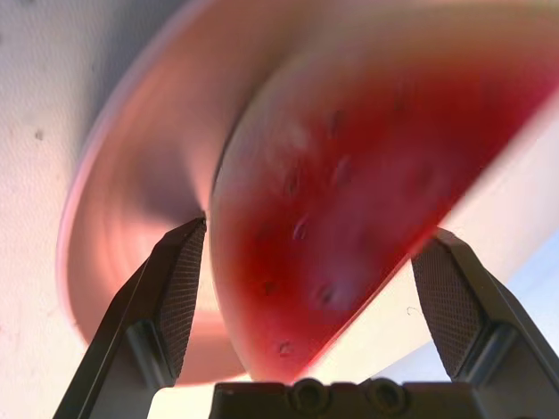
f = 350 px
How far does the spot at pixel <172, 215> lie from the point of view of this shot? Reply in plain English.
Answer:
Seen from the camera, the spot at pixel <172, 215> lies at a depth of 124 mm.
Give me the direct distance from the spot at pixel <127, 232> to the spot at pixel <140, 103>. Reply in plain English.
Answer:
distance from the spot at pixel <127, 232> to the spot at pixel <140, 103> is roughly 45 mm
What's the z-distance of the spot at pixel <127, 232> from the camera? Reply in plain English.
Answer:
The camera's distance to the spot at pixel <127, 232> comes out to 118 mm.
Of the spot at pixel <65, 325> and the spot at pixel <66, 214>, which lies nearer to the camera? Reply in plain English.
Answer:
Between the spot at pixel <65, 325> and the spot at pixel <66, 214>, the lens is nearest to the spot at pixel <66, 214>.
